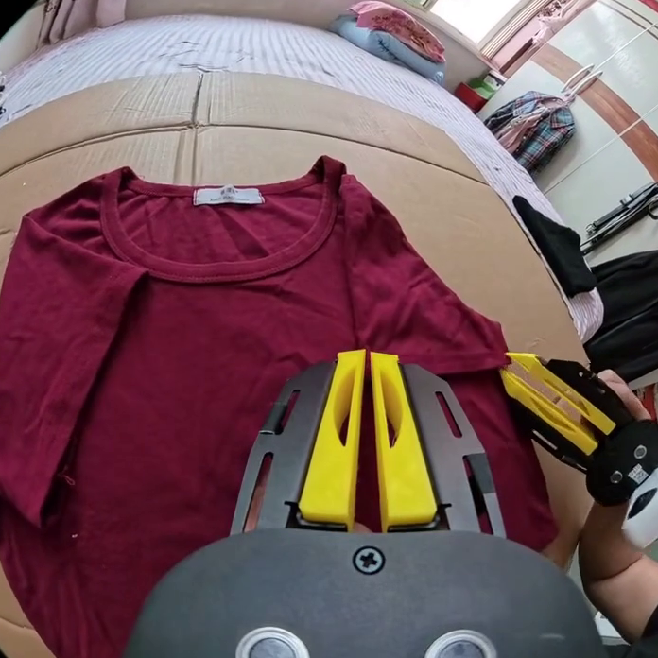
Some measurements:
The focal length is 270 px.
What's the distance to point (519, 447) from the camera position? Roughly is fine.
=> Roughly 25 cm
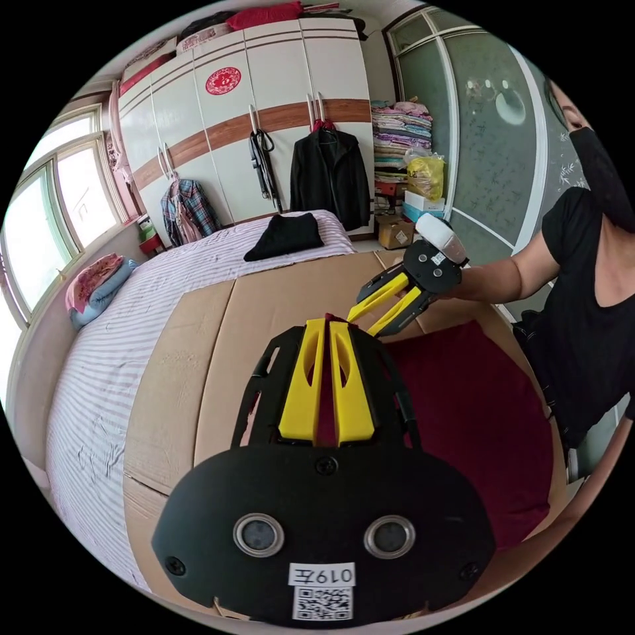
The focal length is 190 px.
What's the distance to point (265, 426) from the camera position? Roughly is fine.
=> Roughly 6 cm
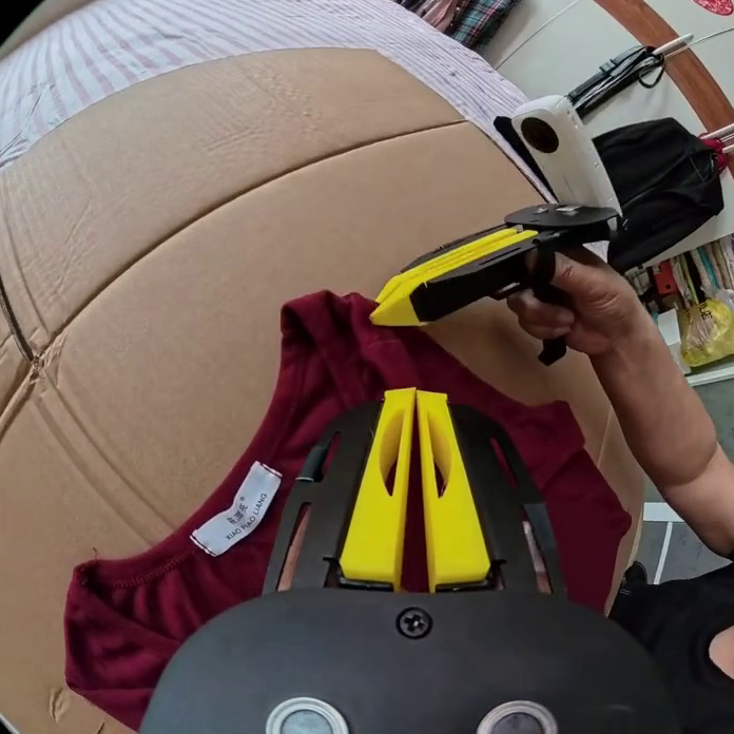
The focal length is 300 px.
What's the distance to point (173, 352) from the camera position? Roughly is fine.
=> Roughly 19 cm
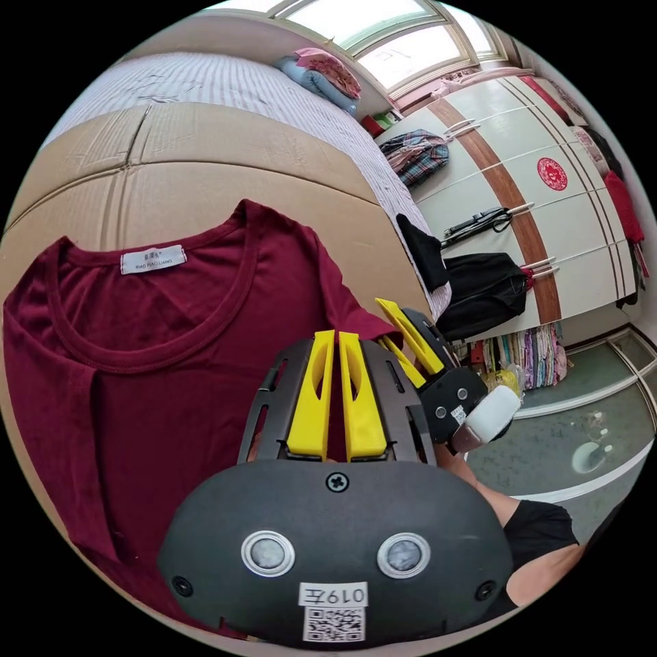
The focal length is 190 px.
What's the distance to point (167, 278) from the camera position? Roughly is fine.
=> Roughly 15 cm
